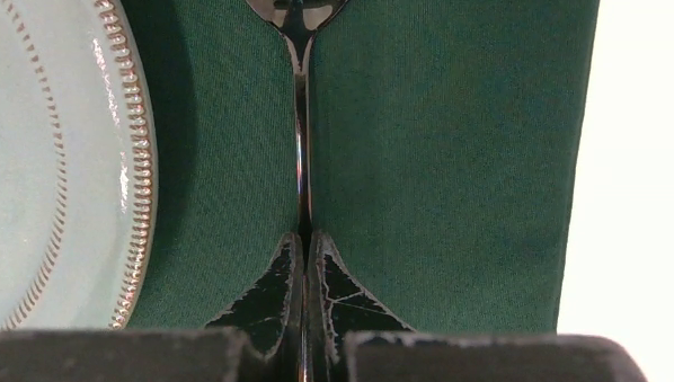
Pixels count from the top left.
the spot at pixel (8, 113) depth (from camera) = 5.1in.
the spot at pixel (191, 163) camera range = 5.6in.
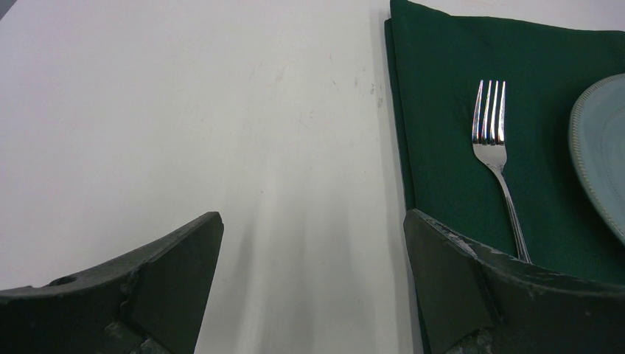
the spot at pixel (85, 292) depth (from camera) = 2.4in.
the spot at pixel (238, 16) camera range = 12.0in.
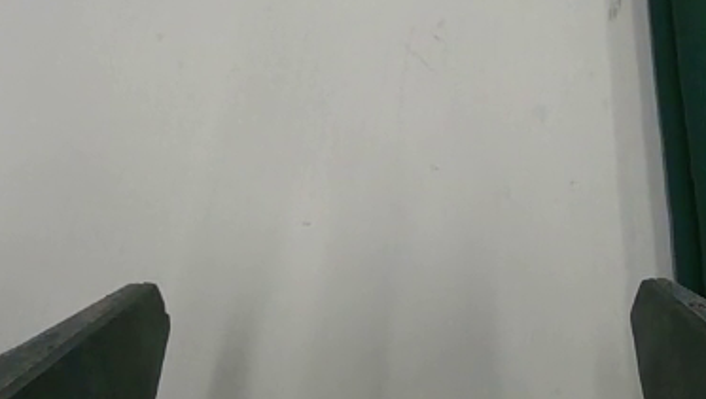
the spot at pixel (398, 280) depth (from camera) = 8.3in.
the spot at pixel (239, 261) camera range = 8.4in.
